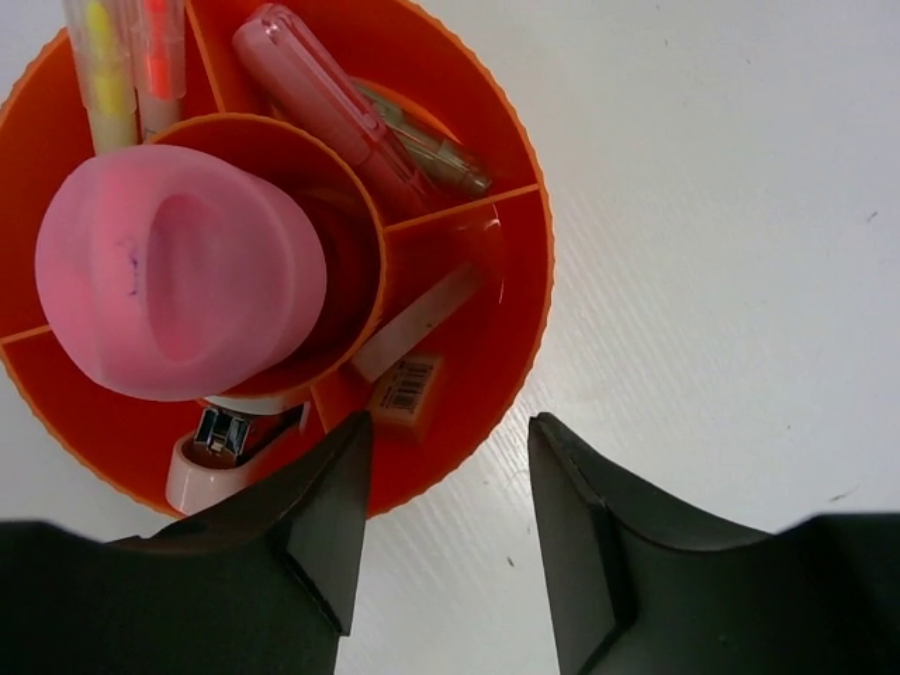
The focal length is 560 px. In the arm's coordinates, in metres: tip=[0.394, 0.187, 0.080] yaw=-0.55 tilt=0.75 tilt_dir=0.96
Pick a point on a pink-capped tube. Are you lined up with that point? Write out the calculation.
Pink-capped tube: at (176, 269)
Going straight down, the gripper lands at: (446, 404)
Gap right in the picture ≈ -0.044 m
Gap up in the picture ≈ 0.040 m
Picture right, in the arm's axes = (cos(yaw), sin(yaw)) = (cos(-0.55), sin(-0.55)) = (0.853, -0.523)
Picture up, in the arm's axes = (-sin(yaw), cos(yaw)) = (0.523, 0.853)
Move = gap right × picture right + gap up × picture up = -0.044 × (0.853, -0.523) + 0.040 × (0.523, 0.853) = (-0.017, 0.057) m
New position = tip + move = (0.394, 0.187) + (-0.017, 0.057) = (0.377, 0.244) m
Distance to move = √((-0.017)² + 0.057²) = 0.059 m
Lined up (within 0.02 m)? 0.059 ≥ 0.02, so no
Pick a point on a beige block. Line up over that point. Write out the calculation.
Beige block: at (405, 393)
Going straight down, the gripper lands at: (446, 404)
Gap right in the picture ≈ -0.013 m
Gap up in the picture ≈ 0.005 m
Picture right, in the arm's axes = (cos(yaw), sin(yaw)) = (cos(-0.55), sin(-0.55)) = (0.853, -0.523)
Picture up, in the arm's axes = (-sin(yaw), cos(yaw)) = (0.523, 0.853)
Move = gap right × picture right + gap up × picture up = -0.013 × (0.853, -0.523) + 0.005 × (0.523, 0.853) = (-0.008, 0.011) m
New position = tip + move = (0.394, 0.187) + (-0.008, 0.011) = (0.386, 0.198) m
Distance to move = √((-0.008)² + 0.011²) = 0.014 m
Lined up already (within 0.02 m)? 0.014 < 0.02, so yes
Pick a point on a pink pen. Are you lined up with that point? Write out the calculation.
Pink pen: at (325, 99)
Going straight down, the gripper lands at: (446, 404)
Gap right in the picture ≈ -0.034 m
Gap up in the picture ≈ 0.090 m
Picture right, in the arm's axes = (cos(yaw), sin(yaw)) = (cos(-0.55), sin(-0.55)) = (0.853, -0.523)
Picture up, in the arm's axes = (-sin(yaw), cos(yaw)) = (0.523, 0.853)
Move = gap right × picture right + gap up × picture up = -0.034 × (0.853, -0.523) + 0.090 × (0.523, 0.853) = (0.018, 0.095) m
New position = tip + move = (0.394, 0.187) + (0.018, 0.095) = (0.412, 0.282) m
Distance to move = √(0.018² + 0.095²) = 0.097 m
Lined up (within 0.02 m)? 0.097 ≥ 0.02, so no
